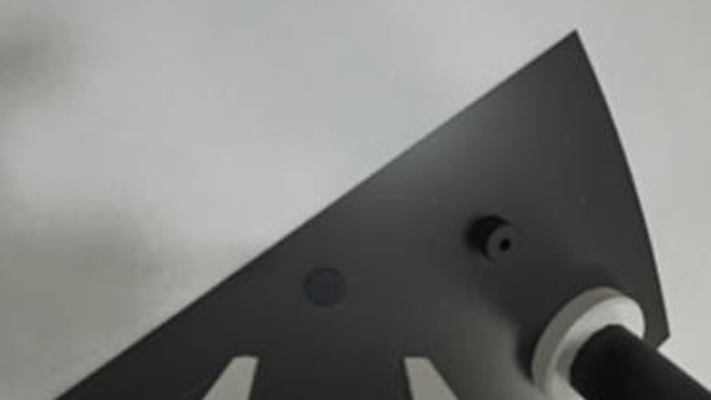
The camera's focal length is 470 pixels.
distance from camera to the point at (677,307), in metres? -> Approx. 0.327 m.
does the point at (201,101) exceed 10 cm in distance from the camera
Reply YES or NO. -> YES.
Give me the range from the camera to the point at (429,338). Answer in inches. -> Approx. 10.4 in.
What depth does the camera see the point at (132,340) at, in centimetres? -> Approx. 22.2 cm.
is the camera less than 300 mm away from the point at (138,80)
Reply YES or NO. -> YES.
